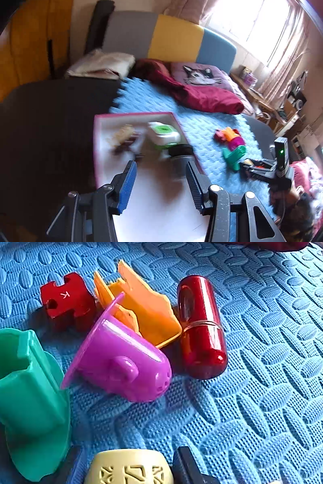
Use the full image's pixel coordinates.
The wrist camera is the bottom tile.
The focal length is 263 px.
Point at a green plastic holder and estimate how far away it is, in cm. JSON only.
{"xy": [19, 393], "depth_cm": 9.5}
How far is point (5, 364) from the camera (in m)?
0.10
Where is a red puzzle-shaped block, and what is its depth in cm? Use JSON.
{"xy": [66, 299], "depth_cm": 16.4}
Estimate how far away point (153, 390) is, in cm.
12.7
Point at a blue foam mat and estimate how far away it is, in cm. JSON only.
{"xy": [263, 384], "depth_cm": 14.9}
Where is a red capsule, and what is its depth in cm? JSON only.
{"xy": [200, 327], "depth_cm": 13.9}
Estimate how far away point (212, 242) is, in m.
0.23
